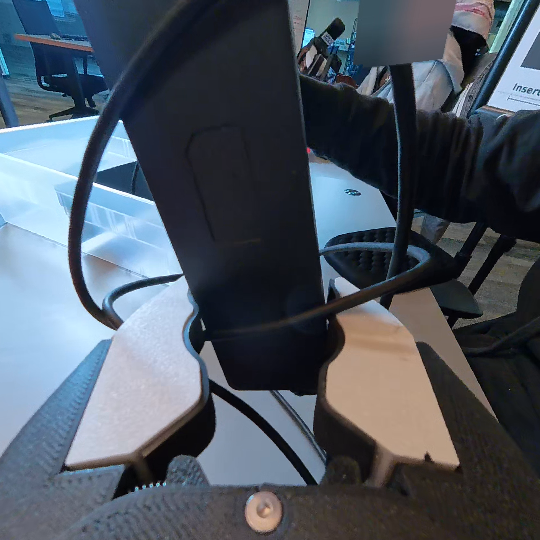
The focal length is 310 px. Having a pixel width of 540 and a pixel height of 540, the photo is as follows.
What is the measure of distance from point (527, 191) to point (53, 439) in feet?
1.700

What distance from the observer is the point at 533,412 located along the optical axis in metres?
0.241

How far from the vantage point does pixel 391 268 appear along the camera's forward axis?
10.7 cm

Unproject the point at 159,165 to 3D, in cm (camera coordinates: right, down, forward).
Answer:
(-3.0, -2.7, 8.5)

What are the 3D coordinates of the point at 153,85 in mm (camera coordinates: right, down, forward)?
(-27, -42, 76)

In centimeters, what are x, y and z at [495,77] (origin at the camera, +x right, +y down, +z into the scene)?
(44.0, -36.9, 65.8)

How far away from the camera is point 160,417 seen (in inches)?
2.57

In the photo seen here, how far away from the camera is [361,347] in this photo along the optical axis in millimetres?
87

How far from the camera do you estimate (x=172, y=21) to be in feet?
0.220

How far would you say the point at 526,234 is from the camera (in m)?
0.432

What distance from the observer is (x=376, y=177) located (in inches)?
17.61

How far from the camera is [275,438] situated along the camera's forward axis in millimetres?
196

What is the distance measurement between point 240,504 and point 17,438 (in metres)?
0.050

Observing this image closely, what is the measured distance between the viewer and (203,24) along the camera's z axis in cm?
7.0
